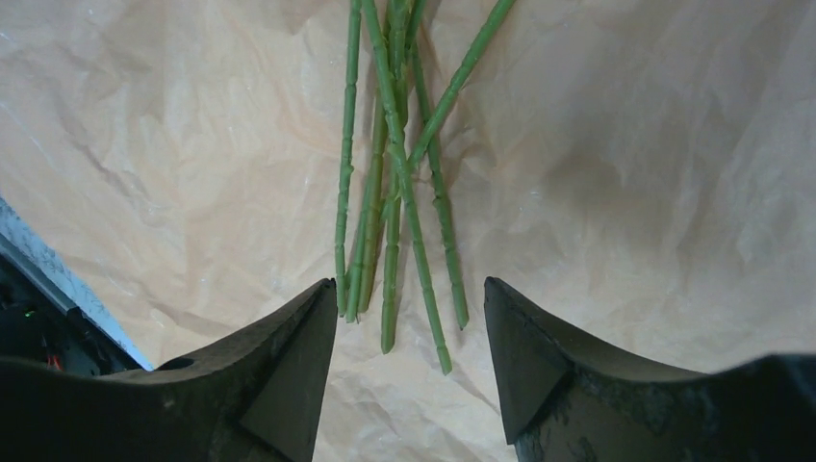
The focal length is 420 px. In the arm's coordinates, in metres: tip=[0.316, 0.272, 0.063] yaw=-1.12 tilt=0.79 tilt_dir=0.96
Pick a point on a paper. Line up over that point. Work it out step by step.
Paper: at (630, 141)
Where the gripper would land: (460, 254)
Gap right in the image ≈ 0.067 m
Gap up in the image ≈ 0.050 m
Image right, in the arm's axes = (cos(yaw), sin(yaw)) = (cos(-1.12), sin(-1.12)) = (0.436, -0.900)
Image up, in the arm's axes = (-sin(yaw), cos(yaw)) = (0.900, 0.436)
Move = gap right × image right + gap up × image up = 0.067 × (0.436, -0.900) + 0.050 × (0.900, 0.436) = (0.074, -0.039) m
Goal = tip + move = (0.316, 0.272) + (0.074, -0.039) = (0.390, 0.233) m
Length of the move = √(0.074² + (-0.039)²) = 0.084 m
Lined up before moving (within 0.02 m)? 0.084 ≥ 0.02, so no
